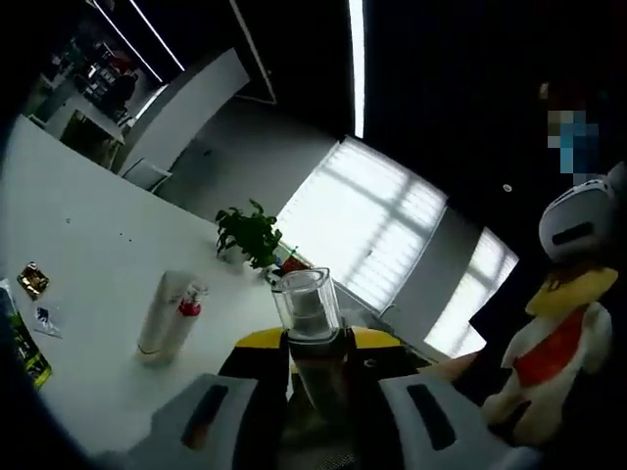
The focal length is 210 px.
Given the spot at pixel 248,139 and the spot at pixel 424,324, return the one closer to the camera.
spot at pixel 424,324
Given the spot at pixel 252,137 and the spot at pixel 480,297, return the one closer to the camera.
spot at pixel 480,297
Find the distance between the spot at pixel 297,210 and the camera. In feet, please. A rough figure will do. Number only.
9
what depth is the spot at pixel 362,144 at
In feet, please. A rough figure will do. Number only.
9
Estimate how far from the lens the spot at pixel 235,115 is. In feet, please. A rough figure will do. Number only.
10
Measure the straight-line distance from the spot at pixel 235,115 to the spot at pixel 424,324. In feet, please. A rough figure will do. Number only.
14
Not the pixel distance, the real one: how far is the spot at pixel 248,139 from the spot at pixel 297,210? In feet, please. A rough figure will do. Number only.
5
